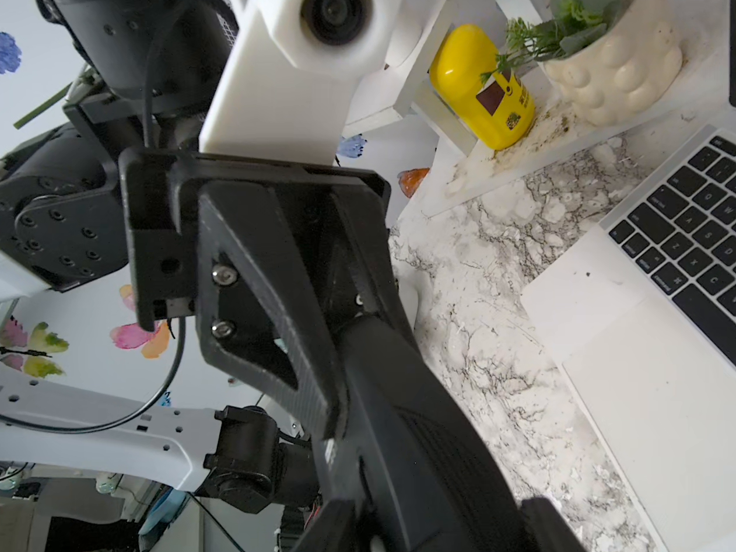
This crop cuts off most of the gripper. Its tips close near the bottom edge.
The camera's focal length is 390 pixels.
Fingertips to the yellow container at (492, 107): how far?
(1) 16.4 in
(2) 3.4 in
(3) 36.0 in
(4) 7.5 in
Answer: 1
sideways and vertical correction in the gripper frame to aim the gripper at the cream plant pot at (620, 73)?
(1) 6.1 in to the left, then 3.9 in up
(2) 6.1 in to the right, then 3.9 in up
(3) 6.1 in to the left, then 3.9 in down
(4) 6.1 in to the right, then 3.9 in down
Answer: 2
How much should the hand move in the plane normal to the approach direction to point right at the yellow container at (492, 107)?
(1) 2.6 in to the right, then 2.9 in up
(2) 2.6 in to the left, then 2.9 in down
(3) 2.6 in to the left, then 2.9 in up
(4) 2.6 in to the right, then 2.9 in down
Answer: 1
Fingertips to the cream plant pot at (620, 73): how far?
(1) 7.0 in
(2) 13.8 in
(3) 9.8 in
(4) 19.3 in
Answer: 2
